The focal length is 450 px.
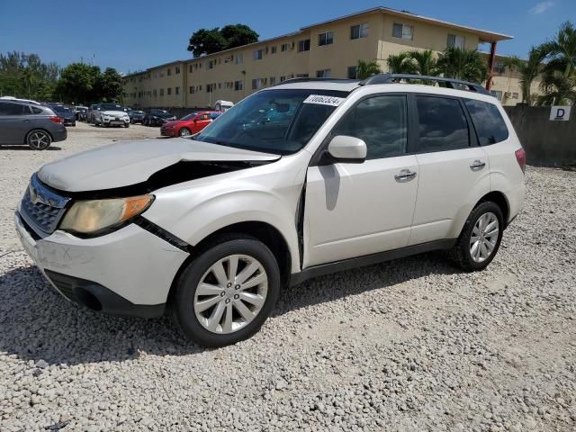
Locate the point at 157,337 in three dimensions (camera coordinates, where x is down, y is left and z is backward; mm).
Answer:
(851, 907, -3139)

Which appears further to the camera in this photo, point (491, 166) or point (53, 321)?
point (491, 166)

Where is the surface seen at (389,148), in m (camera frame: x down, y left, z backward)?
(-0.56, -0.84, -3.72)

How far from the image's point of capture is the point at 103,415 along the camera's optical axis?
2.40 m

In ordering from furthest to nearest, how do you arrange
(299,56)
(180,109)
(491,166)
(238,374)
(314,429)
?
(180,109), (299,56), (491,166), (238,374), (314,429)

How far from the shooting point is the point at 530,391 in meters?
2.79

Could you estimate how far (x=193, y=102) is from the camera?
182 feet

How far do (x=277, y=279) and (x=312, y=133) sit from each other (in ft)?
3.65

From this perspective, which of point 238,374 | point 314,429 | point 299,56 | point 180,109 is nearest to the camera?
point 314,429

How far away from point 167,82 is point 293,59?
3059 cm

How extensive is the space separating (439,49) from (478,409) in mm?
32460

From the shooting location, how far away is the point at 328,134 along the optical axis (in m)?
3.35

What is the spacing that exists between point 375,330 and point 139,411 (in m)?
1.79

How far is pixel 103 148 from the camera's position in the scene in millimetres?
3623

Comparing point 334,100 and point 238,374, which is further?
point 334,100

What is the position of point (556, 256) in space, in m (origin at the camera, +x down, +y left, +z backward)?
(0.48, -3.22, -5.39)

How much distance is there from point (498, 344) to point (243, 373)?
190 cm

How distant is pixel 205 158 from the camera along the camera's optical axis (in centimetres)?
289

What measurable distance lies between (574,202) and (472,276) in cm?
568

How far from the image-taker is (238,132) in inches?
150

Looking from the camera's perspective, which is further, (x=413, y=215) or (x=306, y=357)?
(x=413, y=215)

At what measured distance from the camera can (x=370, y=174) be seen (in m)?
3.51

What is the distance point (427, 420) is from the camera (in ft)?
8.16
